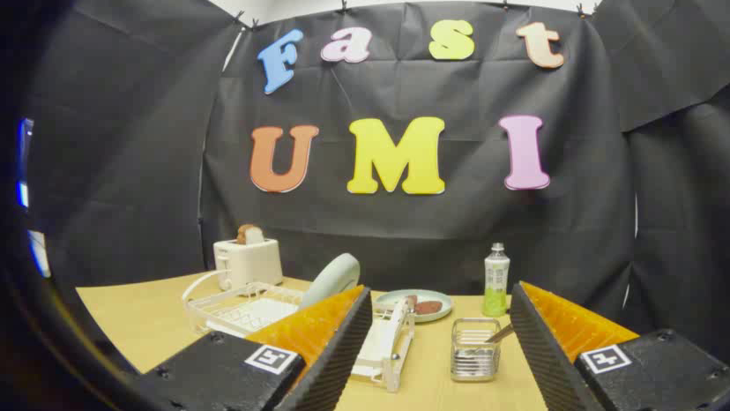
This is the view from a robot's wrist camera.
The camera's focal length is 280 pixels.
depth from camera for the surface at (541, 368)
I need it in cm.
7.3 cm
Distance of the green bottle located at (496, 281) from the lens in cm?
55.5 cm
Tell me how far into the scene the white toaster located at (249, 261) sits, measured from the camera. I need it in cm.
72.1 cm
